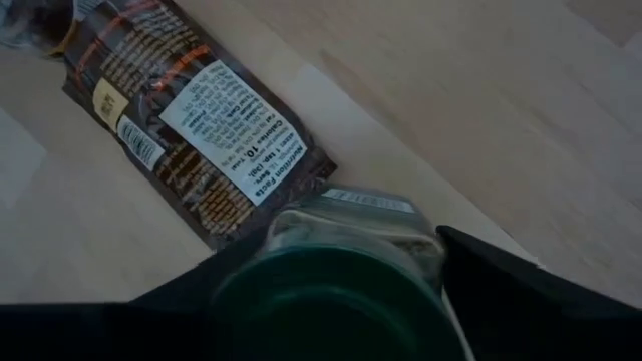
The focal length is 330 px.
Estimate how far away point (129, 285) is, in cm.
17.8
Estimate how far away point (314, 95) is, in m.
0.155
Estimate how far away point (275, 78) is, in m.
0.157
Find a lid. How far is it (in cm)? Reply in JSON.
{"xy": [319, 302], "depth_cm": 5.9}
